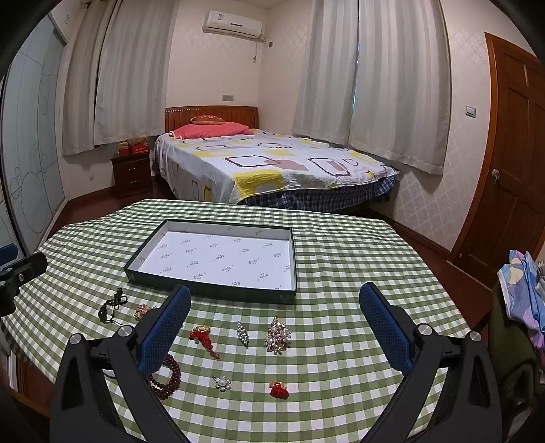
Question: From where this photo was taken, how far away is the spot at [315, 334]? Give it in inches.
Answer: 11.3 in

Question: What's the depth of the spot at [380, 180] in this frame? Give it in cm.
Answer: 137.4 cm

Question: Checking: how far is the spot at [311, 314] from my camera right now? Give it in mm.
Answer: 323 mm

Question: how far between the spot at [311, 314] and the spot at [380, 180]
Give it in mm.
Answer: 1366 mm

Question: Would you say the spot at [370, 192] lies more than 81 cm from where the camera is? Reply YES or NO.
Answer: YES

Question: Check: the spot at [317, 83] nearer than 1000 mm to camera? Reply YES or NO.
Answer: NO

